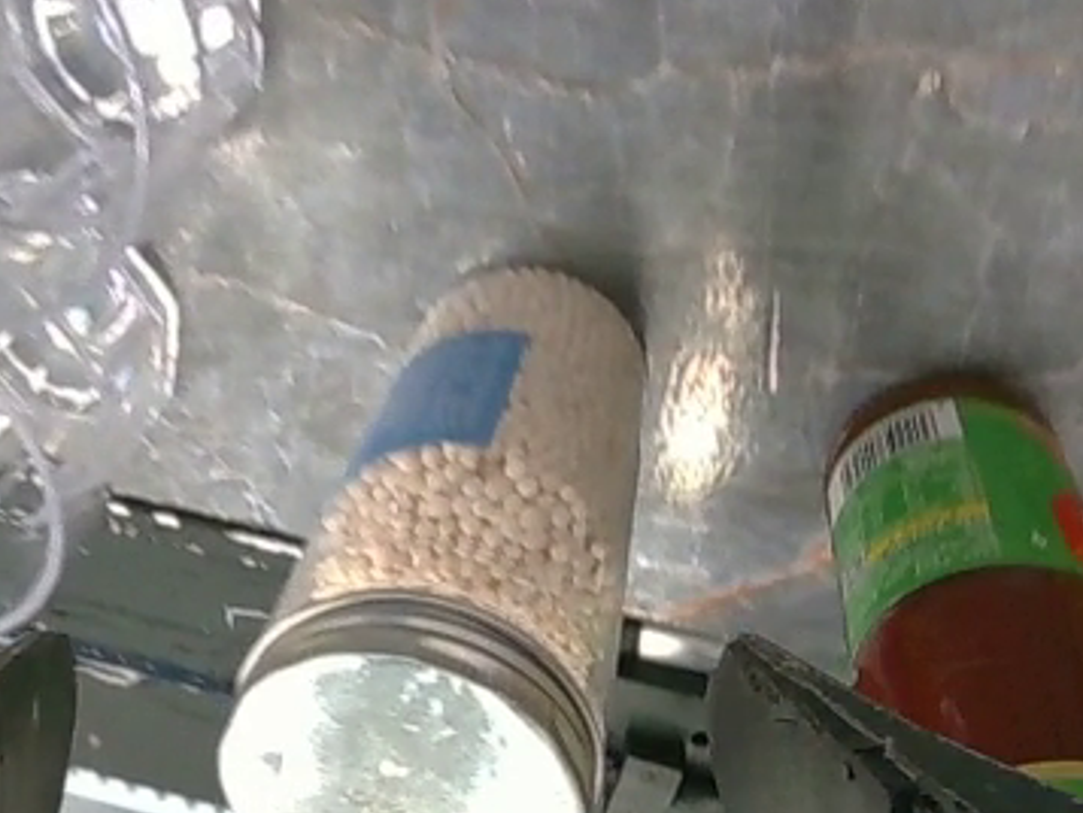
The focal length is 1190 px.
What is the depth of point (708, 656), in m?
0.335
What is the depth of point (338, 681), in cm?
16.8
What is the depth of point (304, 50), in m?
0.271
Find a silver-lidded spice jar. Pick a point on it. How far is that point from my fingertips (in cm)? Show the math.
Where the fingertips would meet: pixel (386, 660), depth ≈ 14.9 cm
Silver-lidded spice jar: pixel (414, 747), depth ≈ 17.0 cm
Ahead = object depth - fingertip depth = 17.0 - 14.9 = 2.1 cm
Right of the fingertips ≈ 0.4 cm
Down from the fingertips ≈ 1.5 cm
Distance = sqrt(ahead^2 + right^2 + down^2) = sqrt(2.1^2 + 0.4^2 + 1.5^2) = 2.6 cm
